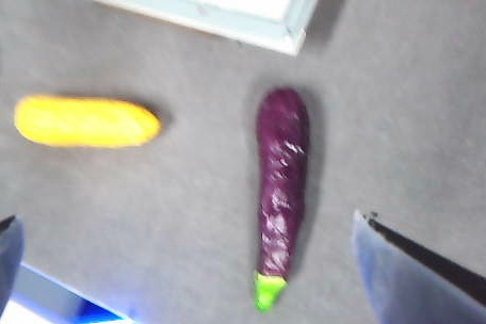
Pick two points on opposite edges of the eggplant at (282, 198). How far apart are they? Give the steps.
Actual size: about 3.5 cm
Edges: (258, 198), (304, 198)
Apparent size = 304 - 258 = 46 px
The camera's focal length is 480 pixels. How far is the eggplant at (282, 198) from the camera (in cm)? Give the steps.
Distance from the camera = focal length * actual size / apparent size = 480 * 3.5 / 46 = 36.5 cm
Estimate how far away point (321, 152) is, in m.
0.388
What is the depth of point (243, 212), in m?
0.396
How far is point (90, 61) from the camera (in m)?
0.469
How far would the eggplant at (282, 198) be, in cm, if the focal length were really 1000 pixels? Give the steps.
Distance from the camera = focal length * actual size / apparent size = 1000 * 3.5 / 46 = 76.1 cm
